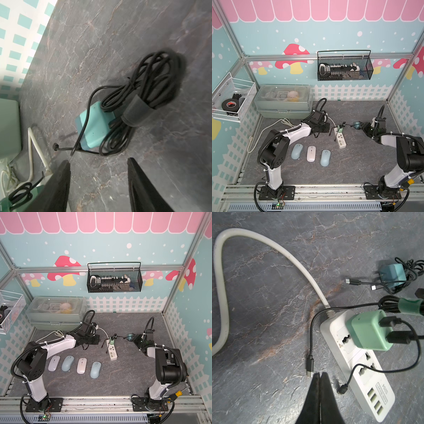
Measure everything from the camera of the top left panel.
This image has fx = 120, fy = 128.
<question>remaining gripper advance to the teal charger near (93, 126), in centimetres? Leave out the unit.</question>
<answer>4.5</answer>
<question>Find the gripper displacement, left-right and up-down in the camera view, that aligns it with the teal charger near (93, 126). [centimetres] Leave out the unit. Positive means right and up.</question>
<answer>-0.5, +0.6</answer>
